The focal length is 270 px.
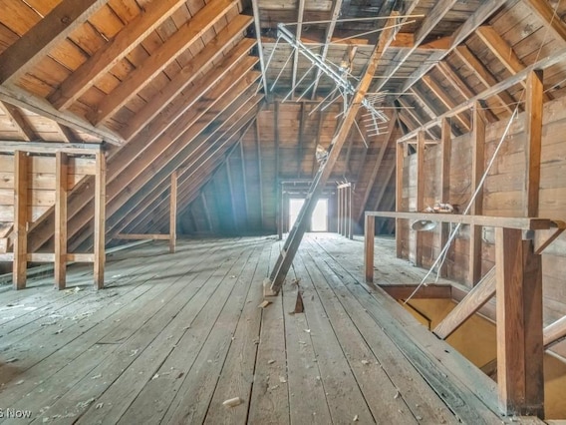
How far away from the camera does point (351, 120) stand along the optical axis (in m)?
2.75

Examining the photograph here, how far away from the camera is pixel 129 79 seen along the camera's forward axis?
91.7 inches

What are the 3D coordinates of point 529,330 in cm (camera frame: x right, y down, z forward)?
(105, 50, 112)

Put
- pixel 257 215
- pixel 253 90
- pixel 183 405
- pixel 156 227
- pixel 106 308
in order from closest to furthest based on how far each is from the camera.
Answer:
pixel 183 405
pixel 106 308
pixel 253 90
pixel 156 227
pixel 257 215

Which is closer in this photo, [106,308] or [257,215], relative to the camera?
[106,308]

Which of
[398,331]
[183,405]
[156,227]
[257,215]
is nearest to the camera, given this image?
[183,405]

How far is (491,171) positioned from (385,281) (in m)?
1.61

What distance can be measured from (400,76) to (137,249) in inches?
228

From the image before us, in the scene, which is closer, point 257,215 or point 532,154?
point 532,154

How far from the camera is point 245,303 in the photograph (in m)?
2.49

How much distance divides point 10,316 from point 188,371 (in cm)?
181

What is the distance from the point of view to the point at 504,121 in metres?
2.61

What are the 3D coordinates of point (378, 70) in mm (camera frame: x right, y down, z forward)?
(1456, -2164, 4126)

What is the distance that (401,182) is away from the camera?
4.30 m

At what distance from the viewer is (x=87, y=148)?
2.82 m

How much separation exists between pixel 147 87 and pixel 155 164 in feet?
5.32

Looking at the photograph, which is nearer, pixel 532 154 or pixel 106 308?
pixel 532 154

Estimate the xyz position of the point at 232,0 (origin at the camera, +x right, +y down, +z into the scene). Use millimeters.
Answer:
(-385, -1638, 2145)

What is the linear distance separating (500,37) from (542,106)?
3.59ft

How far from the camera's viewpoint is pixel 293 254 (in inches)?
104

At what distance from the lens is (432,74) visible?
387 cm

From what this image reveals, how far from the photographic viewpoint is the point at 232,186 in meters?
7.72

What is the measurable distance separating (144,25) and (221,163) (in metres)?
5.27
